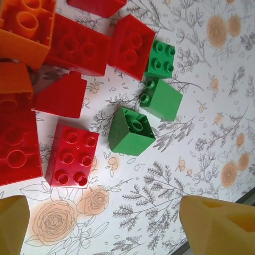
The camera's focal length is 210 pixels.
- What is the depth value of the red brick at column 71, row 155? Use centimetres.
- Somewhere near 16.1 cm.
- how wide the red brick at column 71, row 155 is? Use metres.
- 0.034 m
